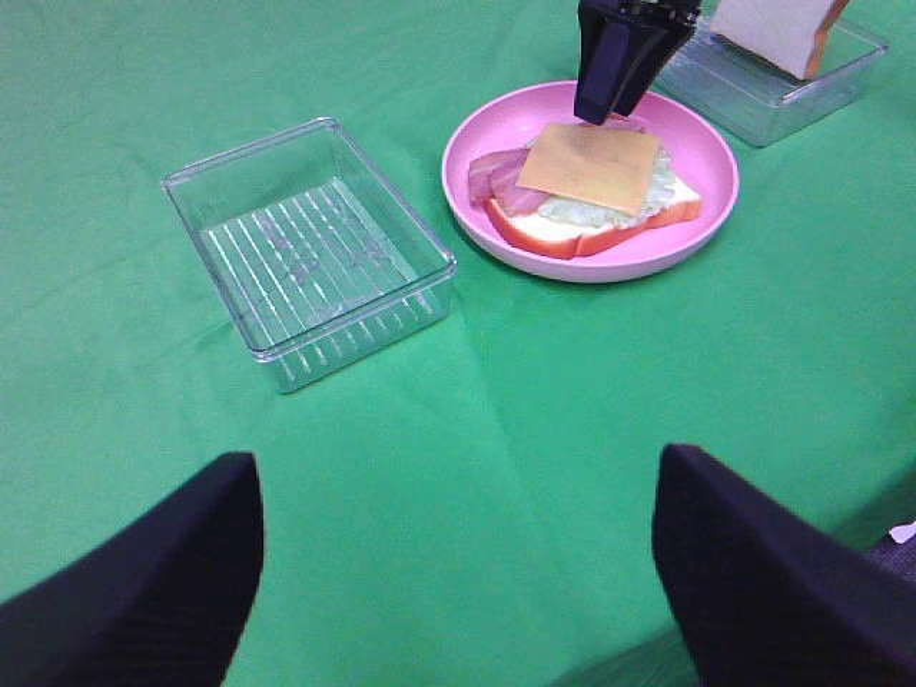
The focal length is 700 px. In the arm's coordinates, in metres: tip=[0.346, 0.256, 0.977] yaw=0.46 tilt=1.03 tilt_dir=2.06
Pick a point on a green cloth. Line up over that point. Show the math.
Green cloth: pixel (460, 485)
Going straight down, the gripper lands: below the image
Error right in the image ≈ -0.005 m
Error up in the image ≈ 0.116 m
Image right, in the arm's axes = (cos(yaw), sin(yaw)) = (cos(0.46), sin(0.46)) = (0.896, 0.444)
Image up, in the arm's axes = (-sin(yaw), cos(yaw)) = (-0.444, 0.896)
Move = error right × image right + error up × image up = -0.005 × (0.896, 0.444) + 0.116 × (-0.444, 0.896) = (-0.056, 0.102) m
New position = tip + move = (0.346, 0.256) + (-0.056, 0.102) = (0.290, 0.358) m
Distance to move = √((-0.056)² + 0.102²) = 0.116 m
Lined up before moving (within 0.02 m)? 0.116 ≥ 0.02, so no
